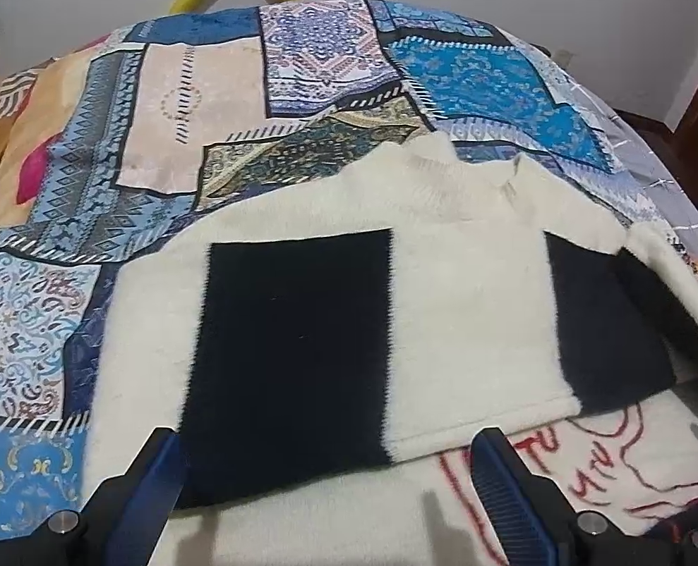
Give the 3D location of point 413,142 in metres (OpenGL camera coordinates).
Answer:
(0.047, 0.104, -0.304)

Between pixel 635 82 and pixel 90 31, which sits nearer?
pixel 90 31

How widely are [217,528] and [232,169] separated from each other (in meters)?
0.38

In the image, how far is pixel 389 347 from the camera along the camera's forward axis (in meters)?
0.21

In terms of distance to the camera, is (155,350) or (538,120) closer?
(155,350)

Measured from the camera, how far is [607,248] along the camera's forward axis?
0.933ft

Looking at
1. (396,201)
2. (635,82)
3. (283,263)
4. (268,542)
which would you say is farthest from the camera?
(635,82)

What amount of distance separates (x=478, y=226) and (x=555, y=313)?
0.07 metres

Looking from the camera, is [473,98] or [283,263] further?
[473,98]

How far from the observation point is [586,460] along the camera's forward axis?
0.556 ft

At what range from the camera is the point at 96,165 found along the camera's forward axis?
1.284 feet

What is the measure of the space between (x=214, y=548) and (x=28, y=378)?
192 mm

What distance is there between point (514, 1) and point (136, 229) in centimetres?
160.0

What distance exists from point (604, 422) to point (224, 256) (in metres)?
0.23

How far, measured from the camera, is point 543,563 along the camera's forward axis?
0.06m

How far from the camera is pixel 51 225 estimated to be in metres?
0.31

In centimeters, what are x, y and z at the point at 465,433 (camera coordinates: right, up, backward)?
(5.2, -6.5, -17.8)

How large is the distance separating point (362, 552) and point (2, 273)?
326 mm

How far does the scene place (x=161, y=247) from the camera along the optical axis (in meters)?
0.27

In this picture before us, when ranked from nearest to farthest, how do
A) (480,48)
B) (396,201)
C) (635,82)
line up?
(396,201)
(480,48)
(635,82)

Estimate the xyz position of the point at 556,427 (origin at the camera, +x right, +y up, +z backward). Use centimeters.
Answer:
(10.3, -6.8, -18.7)

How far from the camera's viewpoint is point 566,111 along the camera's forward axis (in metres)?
0.51

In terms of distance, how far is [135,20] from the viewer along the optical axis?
3.611 feet
